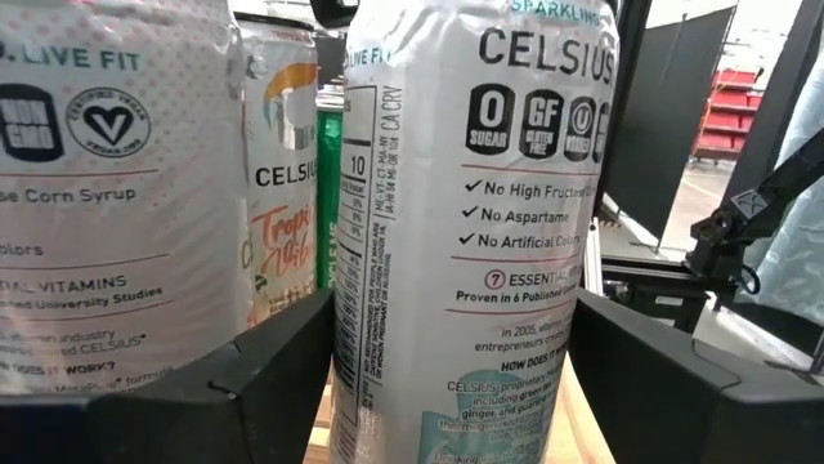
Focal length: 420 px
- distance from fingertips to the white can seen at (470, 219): 1.7in
